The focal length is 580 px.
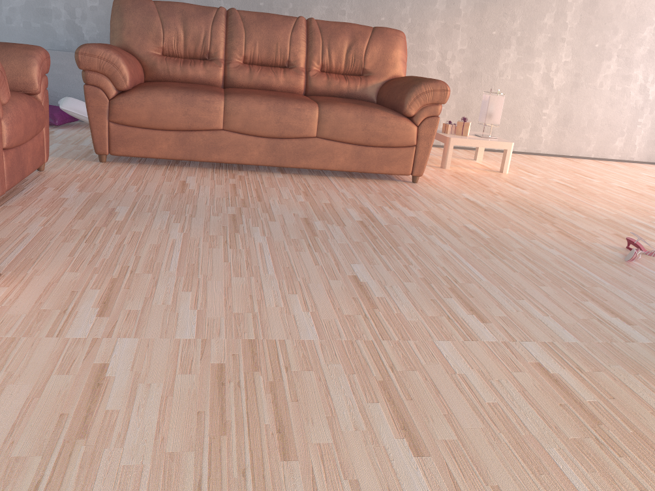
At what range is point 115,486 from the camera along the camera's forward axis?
994 millimetres

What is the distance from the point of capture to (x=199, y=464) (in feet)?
3.50

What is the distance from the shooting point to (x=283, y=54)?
13.1ft

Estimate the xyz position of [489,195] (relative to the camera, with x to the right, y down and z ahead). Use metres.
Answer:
(1.02, -0.32, 3.64)

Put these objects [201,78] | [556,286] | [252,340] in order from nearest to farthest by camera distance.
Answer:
[252,340] < [556,286] < [201,78]

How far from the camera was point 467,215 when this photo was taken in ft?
10.1

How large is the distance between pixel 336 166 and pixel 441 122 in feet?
7.22

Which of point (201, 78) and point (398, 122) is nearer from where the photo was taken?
point (398, 122)

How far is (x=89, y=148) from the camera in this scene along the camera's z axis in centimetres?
372

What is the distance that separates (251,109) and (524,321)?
214 cm

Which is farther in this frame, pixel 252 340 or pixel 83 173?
pixel 83 173

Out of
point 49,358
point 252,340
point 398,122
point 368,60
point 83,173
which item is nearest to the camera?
point 49,358

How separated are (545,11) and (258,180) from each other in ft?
11.6

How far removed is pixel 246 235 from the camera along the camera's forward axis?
2365 mm

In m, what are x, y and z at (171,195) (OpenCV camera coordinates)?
(-0.76, -0.25, 2.84)

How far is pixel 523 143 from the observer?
565 cm

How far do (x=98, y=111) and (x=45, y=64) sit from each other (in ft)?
1.39

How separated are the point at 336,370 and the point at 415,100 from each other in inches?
97.4

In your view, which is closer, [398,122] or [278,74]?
[398,122]

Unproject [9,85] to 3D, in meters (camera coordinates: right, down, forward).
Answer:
(-1.50, -0.76, 2.73)

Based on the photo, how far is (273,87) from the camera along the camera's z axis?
3930 millimetres

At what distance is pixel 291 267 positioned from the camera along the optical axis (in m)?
2.07

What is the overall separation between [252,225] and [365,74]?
208 cm
